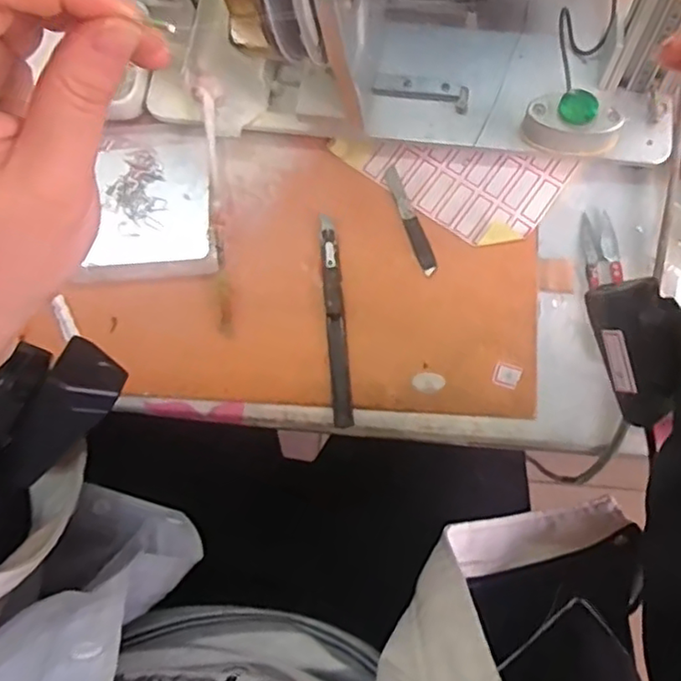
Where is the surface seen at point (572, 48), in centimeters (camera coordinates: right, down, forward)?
(15.6, -19.6, 39.4)

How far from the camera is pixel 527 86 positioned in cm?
39.6

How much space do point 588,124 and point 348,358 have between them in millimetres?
205

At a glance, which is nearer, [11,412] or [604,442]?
[11,412]

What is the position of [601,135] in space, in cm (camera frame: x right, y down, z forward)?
(16.3, -12.8, 36.7)

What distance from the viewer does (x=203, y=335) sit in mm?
412

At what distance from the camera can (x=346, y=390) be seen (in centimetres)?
39.2

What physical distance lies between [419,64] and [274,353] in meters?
0.215

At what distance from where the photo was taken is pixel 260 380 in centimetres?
40.0

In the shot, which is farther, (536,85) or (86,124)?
(536,85)

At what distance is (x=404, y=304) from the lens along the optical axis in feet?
1.307

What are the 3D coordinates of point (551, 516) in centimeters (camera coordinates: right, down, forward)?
(17.6, 14.5, 50.8)

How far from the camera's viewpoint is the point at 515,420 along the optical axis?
377 mm

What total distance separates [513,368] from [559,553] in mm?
193

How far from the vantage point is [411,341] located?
39.3cm

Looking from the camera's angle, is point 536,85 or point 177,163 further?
point 177,163

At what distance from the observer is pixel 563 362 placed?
0.379 meters

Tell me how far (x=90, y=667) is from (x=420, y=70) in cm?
37.3

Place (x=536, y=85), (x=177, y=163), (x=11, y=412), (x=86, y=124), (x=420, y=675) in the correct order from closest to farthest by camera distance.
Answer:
1. (x=86, y=124)
2. (x=11, y=412)
3. (x=420, y=675)
4. (x=536, y=85)
5. (x=177, y=163)

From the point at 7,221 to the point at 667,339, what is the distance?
265mm

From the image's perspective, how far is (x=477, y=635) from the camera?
1.175 ft

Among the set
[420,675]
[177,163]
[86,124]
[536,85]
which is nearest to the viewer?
[86,124]

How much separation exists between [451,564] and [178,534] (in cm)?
18.3
